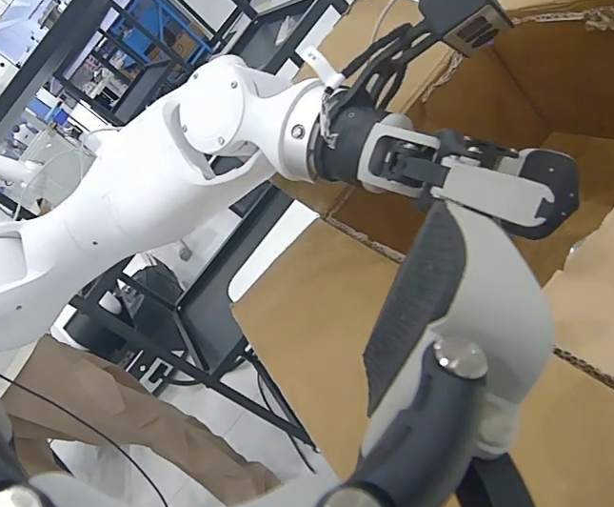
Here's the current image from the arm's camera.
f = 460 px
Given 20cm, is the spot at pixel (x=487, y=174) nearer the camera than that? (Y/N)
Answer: N
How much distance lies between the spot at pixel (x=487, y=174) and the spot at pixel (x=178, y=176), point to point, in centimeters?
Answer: 21.6cm
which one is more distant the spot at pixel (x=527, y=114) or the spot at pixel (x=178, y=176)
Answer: the spot at pixel (x=527, y=114)
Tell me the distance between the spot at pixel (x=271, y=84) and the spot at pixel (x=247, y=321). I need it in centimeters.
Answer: 20.3cm
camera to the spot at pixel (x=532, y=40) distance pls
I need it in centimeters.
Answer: 42.4cm
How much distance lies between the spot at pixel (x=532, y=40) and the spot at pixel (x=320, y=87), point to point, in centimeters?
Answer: 21.9cm
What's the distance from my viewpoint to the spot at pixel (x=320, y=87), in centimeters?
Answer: 33.5cm
